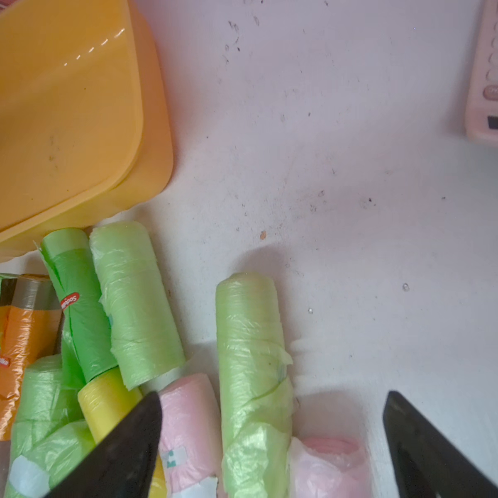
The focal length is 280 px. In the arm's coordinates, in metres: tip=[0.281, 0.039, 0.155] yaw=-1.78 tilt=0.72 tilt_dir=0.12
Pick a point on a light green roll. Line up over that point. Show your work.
Light green roll: pixel (256, 389)
Where the gripper would land: (319, 351)
Error right in the image ≈ -0.042 m
Error up in the image ≈ -0.021 m
Image right, in the arm's axes = (cos(yaw), sin(yaw)) = (cos(-1.78), sin(-1.78)) = (-0.208, -0.978)
Image up, in the arm's axes = (-sin(yaw), cos(yaw)) = (0.978, -0.208)
Move = error right * image right + error up * image up = -0.042 * (-0.208, -0.978) + (-0.021) * (0.978, -0.208) = (-0.012, 0.045) m
Goal = tip + move = (0.281, 0.039) + (-0.012, 0.045) = (0.269, 0.084) m
Length of the move = sqrt((-0.012)^2 + 0.045^2) = 0.047 m
Lined up to begin with (within 0.02 m)? 0.047 >= 0.02, so no
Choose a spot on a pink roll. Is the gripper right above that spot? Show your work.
Pink roll: pixel (330, 472)
Where the gripper would land: (319, 351)
Error right in the image ≈ 0.010 m
Error up in the image ≈ -0.065 m
Image right, in the arm's axes = (cos(yaw), sin(yaw)) = (cos(-1.78), sin(-1.78)) = (-0.208, -0.978)
Image up, in the arm's axes = (-sin(yaw), cos(yaw)) = (0.978, -0.208)
Move = error right * image right + error up * image up = 0.010 * (-0.208, -0.978) + (-0.065) * (0.978, -0.208) = (-0.066, 0.004) m
Goal = tip + move = (0.281, 0.039) + (-0.066, 0.004) = (0.215, 0.043) m
Length of the move = sqrt((-0.066)^2 + 0.004^2) = 0.066 m
Lined up (within 0.02 m)? 0.066 >= 0.02, so no
